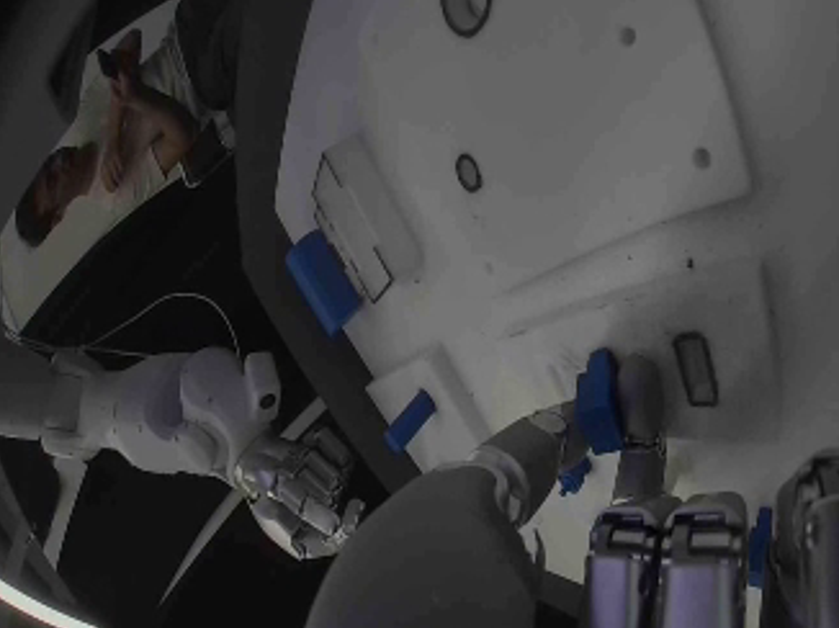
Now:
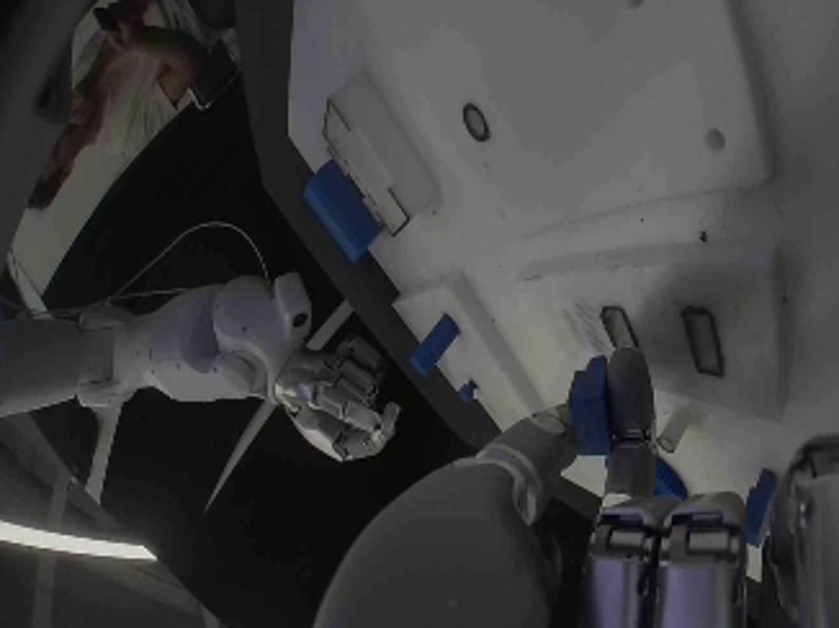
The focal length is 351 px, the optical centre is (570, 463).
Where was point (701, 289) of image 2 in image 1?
[691, 314]
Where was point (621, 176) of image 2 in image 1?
[612, 208]
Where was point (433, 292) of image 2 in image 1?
[410, 367]
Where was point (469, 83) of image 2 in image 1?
[465, 134]
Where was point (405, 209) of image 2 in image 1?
[389, 270]
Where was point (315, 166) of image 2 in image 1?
[297, 237]
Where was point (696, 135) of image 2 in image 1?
[684, 155]
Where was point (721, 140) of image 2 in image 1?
[707, 157]
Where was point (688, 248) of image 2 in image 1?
[676, 277]
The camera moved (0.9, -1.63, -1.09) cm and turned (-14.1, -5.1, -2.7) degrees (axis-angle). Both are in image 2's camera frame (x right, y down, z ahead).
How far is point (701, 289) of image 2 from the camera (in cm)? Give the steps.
Match in image 1: (691, 314)
Lens distortion: too large to triangulate
Depth ≈ 9.6 cm
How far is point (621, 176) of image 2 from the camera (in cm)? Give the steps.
Match in image 1: (612, 208)
Lens distortion: too large to triangulate
Depth ≈ 8.5 cm
